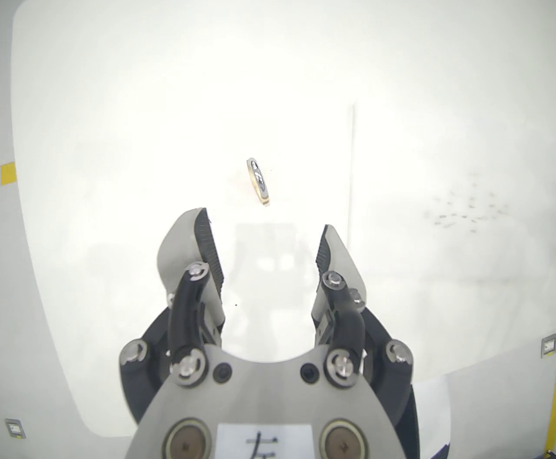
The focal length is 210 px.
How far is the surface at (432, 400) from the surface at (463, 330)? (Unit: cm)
approx. 10.9 cm

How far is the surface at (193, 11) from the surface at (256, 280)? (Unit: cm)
approx. 32.4 cm

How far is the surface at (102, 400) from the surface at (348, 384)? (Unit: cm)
approx. 35.4 cm

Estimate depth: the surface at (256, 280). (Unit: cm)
approx. 24.2 cm

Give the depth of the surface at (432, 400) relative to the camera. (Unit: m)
approx. 0.263 m

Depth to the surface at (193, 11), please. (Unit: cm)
approx. 22.5 cm

